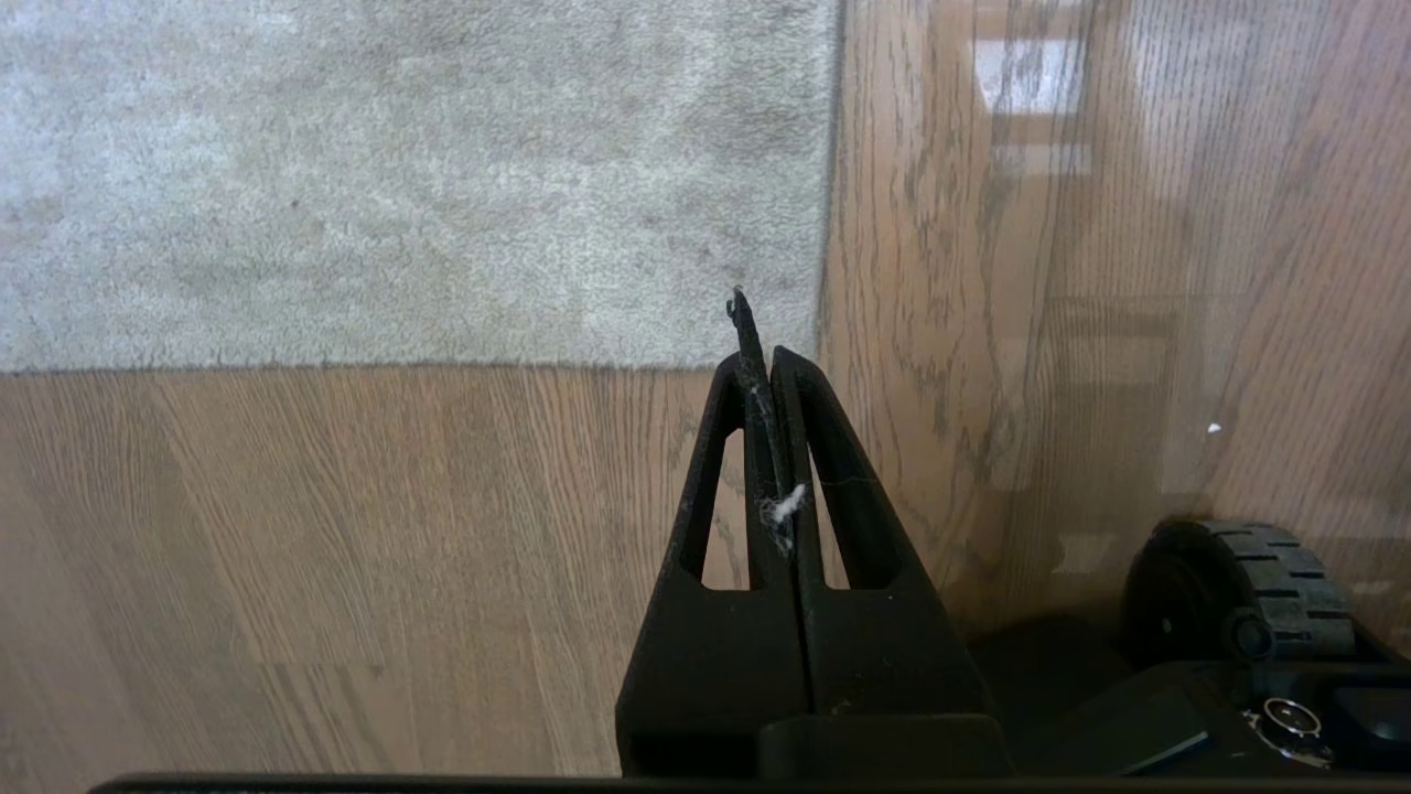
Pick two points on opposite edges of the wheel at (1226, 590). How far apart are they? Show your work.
True size ~ 13.6 cm
Edges: (1124, 595), (1335, 585)
Size in pixels = sqrt((1335 - 1124)**2 + (595 - 585)**2) = 211 px
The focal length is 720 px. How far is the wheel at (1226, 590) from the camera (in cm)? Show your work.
Depth = focal length * true size / size in pixels = 720 * 13.6 / 211 = 46.4 cm
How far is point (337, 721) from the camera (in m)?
0.65
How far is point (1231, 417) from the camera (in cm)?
49.9
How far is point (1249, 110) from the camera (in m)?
0.42
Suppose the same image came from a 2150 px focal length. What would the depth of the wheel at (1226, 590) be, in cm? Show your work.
Depth = focal length * true size / size in pixels = 2150 * 13.6 / 211 = 138.6 cm
